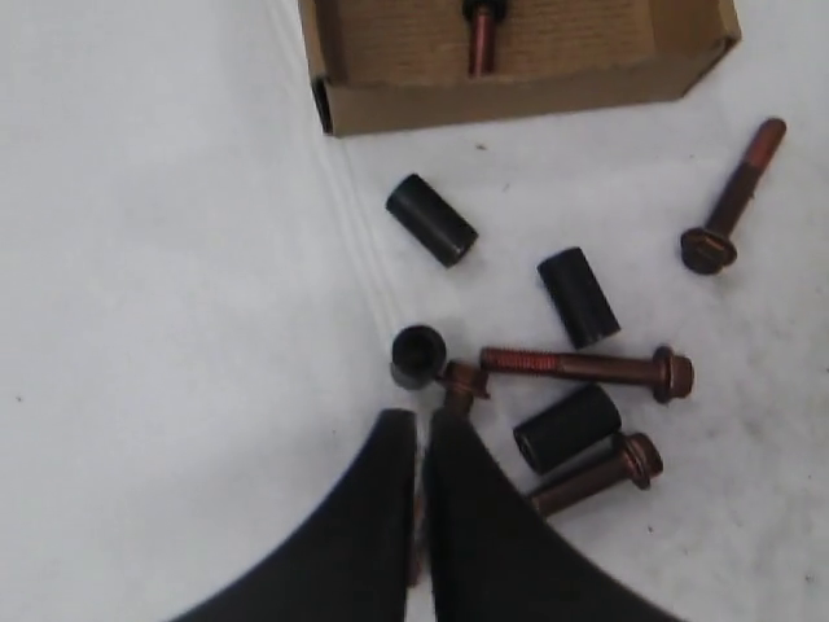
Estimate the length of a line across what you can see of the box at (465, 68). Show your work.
Physical size ~ 15.1 cm
Edges: (308, 68), (711, 68)
Size in pixels = 711 - 308 = 403 px
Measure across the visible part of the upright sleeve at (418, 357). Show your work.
Physical size ~ 1.8 cm
Edges: (391, 357), (446, 357)
Size in pixels = 446 - 391 = 55 px
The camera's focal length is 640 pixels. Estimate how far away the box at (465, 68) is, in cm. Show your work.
Distance from the camera = focal length * physical size / size in pixels = 640 * 15.1 / 403 = 24.0 cm
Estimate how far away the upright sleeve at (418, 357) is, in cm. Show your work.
Distance from the camera = focal length * physical size / size in pixels = 640 * 1.8 / 55 = 20.9 cm
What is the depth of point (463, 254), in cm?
24.1
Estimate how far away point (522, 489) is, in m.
0.226
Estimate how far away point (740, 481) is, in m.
0.232
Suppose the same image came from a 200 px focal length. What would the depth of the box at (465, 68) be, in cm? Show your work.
Distance from the camera = focal length * physical size / size in pixels = 200 * 15.1 / 403 = 7.5 cm
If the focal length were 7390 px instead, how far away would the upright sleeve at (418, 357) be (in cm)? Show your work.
Distance from the camera = focal length * physical size / size in pixels = 7390 * 1.8 / 55 = 241.9 cm
